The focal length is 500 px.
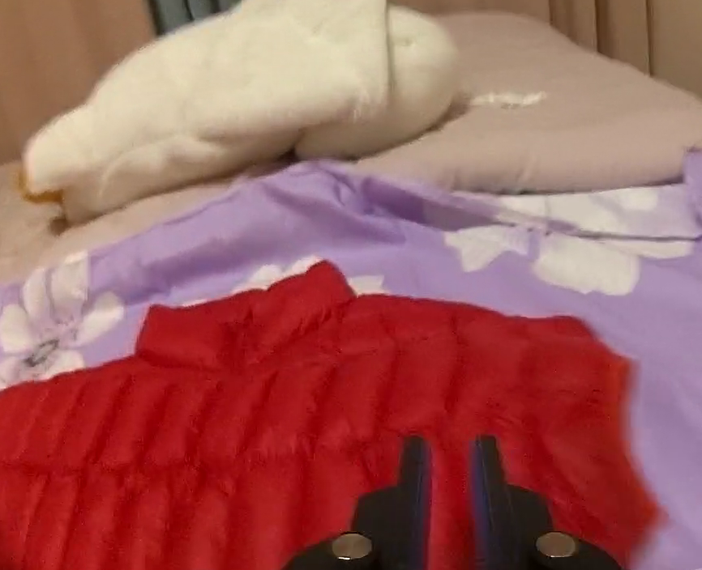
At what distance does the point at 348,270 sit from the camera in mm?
425

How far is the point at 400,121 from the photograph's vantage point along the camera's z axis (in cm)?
48.8

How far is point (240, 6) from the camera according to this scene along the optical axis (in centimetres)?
49.2

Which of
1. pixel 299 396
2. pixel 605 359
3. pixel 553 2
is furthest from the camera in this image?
pixel 553 2

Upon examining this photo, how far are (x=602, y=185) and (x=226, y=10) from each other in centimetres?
98.1

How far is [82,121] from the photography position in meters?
0.53

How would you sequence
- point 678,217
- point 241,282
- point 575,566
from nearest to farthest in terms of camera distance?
point 575,566 < point 678,217 < point 241,282

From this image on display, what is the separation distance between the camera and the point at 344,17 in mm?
475

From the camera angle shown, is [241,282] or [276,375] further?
[241,282]

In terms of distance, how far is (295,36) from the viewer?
0.48 meters

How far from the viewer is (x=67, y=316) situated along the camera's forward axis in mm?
507

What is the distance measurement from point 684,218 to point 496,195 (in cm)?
17.0

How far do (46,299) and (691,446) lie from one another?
61.1cm

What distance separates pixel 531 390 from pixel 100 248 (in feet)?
1.49

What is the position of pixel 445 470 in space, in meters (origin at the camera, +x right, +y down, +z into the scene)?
(0.042, 0.086, 0.219)

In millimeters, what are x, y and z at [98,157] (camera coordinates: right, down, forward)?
(-303, -152, 528)

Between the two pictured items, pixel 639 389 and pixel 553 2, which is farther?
pixel 553 2

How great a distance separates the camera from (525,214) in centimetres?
39.3

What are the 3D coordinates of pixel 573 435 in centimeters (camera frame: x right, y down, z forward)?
(10.3, 7.1, 21.2)

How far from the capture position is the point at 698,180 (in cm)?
37.5

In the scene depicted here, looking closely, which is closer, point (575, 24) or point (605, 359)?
point (605, 359)

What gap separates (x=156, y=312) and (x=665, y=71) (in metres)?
1.27

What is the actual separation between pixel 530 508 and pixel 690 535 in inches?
6.48
